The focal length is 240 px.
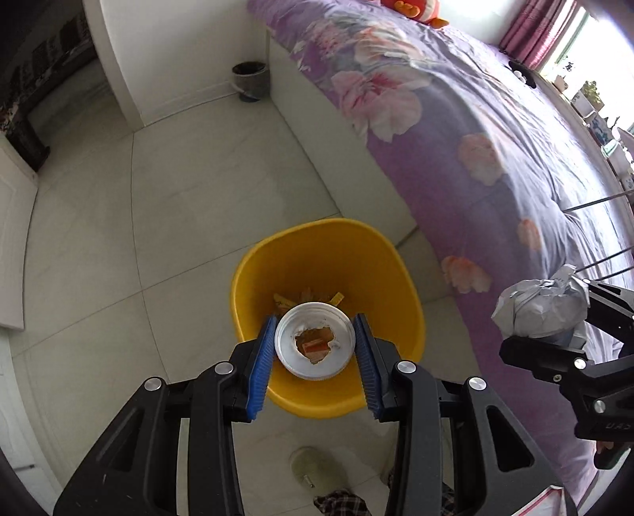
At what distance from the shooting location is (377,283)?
1.167 feet

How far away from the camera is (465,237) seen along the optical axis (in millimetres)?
273

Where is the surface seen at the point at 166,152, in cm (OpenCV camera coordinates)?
(-58.4, -42.5, 75.2)

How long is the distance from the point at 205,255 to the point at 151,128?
2.402 feet

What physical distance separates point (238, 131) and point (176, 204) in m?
0.376

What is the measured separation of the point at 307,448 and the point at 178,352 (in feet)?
1.414

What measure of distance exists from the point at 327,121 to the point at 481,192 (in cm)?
47.9

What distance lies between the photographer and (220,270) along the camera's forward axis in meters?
0.642

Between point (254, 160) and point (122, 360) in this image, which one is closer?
point (122, 360)

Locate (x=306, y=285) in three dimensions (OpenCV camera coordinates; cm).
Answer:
(-1.9, 4.7, 47.5)

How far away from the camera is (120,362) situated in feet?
1.651

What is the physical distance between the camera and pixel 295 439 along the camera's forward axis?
516 mm

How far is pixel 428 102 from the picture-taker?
28.1 centimetres

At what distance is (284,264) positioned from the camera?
363mm

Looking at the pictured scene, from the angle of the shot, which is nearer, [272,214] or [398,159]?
[398,159]

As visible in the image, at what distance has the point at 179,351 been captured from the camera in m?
0.553

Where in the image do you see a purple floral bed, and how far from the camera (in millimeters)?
(495, 151), 238 millimeters

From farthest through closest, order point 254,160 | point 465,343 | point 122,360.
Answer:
point 254,160 > point 122,360 > point 465,343
